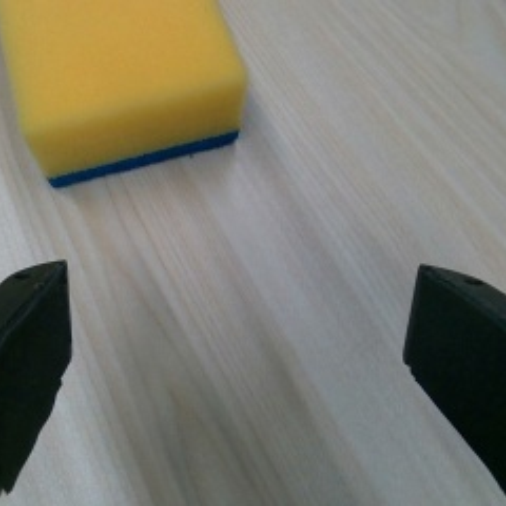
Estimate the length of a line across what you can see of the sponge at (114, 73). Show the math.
Real span ≈ 6.8 cm
Edge pixels: (15, 96), (235, 47)
Apparent span = sqrt((235 - 15)^2 + (96 - 47)^2) = 225 px
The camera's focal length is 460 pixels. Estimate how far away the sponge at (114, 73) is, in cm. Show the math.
Depth = focal length * real span / apparent span = 460 * 6.8 / 225 = 13.9 cm
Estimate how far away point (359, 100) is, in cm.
17.7
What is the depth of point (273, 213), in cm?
16.1
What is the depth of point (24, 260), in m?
0.153
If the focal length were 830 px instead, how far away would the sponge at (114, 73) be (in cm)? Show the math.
Depth = focal length * real span / apparent span = 830 * 6.8 / 225 = 25.1 cm
